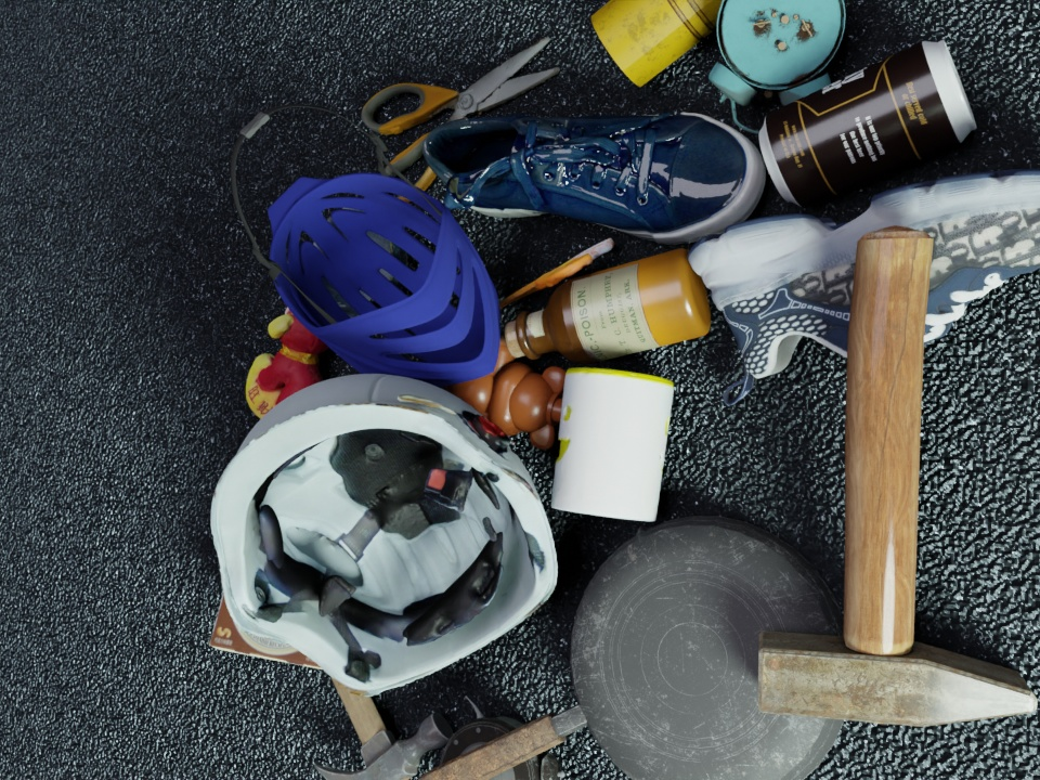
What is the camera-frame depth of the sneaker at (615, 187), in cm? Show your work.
Edge pixels: (434, 174), (766, 174)
Real size across the line of sight ≈ 26.1 cm
Apparent size = 766 - 434 = 332 px
Focal length ≈ 990 px
Distance from the camera = focal length · real size / apparent size = 990 · 26.1 / 332 = 77.8 cm
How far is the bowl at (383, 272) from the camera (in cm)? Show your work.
Edge pixels: (327, 211), (405, 292)
Real size across the line of sight ≈ 10.5 cm
Apparent size = √((405 - 327)² + (292 - 211)²) = 112 px
Distance from the camera = focal length · real size / apparent size = 990 · 10.5 / 112 = 92.8 cm
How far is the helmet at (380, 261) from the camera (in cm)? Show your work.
Edge pixels: (245, 125), (485, 375)
Real size across the line of sight ≈ 26.9 cm
Apparent size = √((485 - 245)² + (375 - 125)²) = 347 px
Distance from the camera = focal length · real size / apparent size = 990 · 26.9 / 347 = 76.7 cm
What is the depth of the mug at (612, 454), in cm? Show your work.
Edge pixels: (621, 370), (603, 518)
Real size across the line of sight ≈ 11.2 cm
Apparent size = √((621 - 603)² + (518 - 370)²) = 149 px
Distance from the camera = focal length · real size / apparent size = 990 · 11.2 / 149 = 74.4 cm
